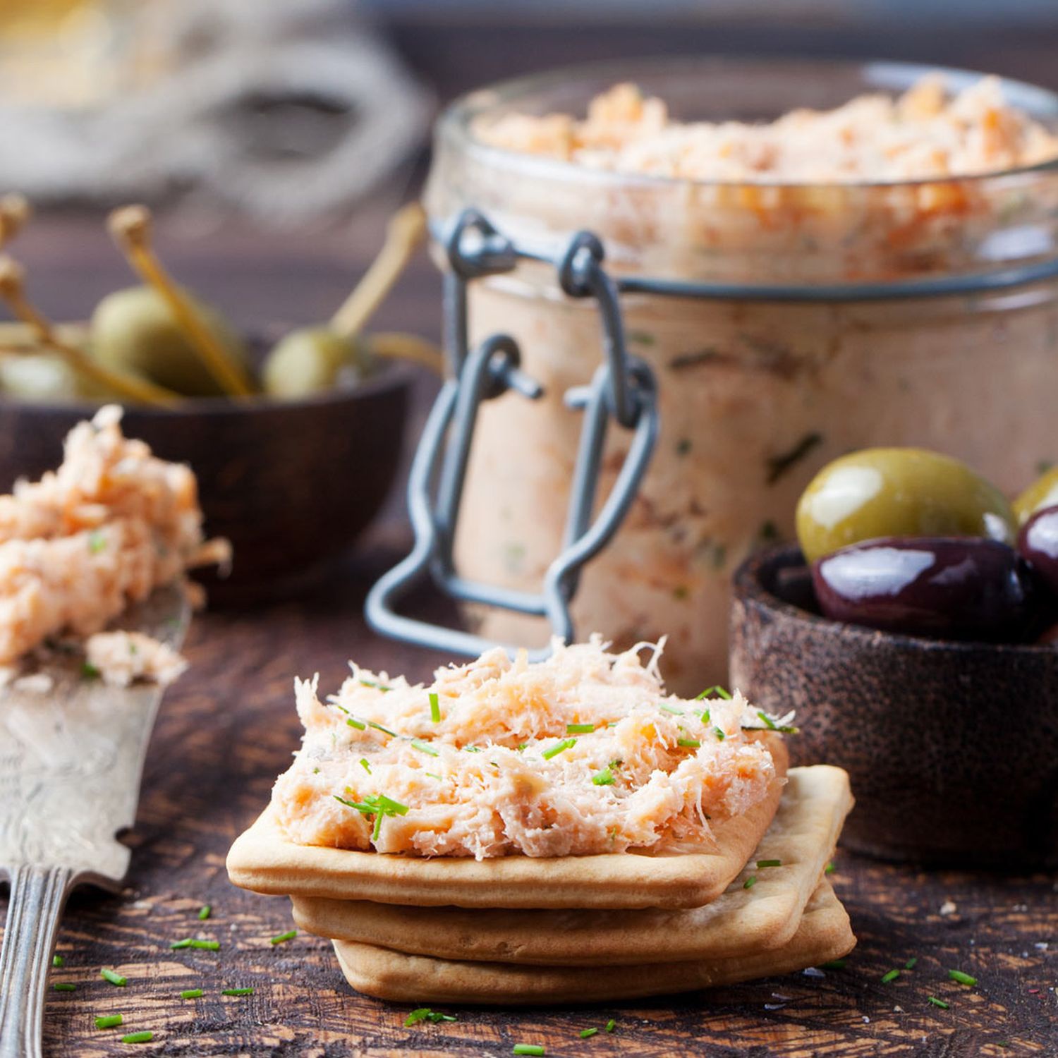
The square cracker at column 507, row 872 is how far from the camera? 25.9 centimeters
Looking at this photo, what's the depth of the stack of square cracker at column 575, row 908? 26.3 centimeters
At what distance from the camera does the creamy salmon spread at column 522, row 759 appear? 26.6 centimeters
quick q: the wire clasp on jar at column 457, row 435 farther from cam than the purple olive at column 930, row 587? yep
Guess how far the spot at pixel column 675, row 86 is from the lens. 41.5 centimeters
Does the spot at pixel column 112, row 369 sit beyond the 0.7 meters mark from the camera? nope
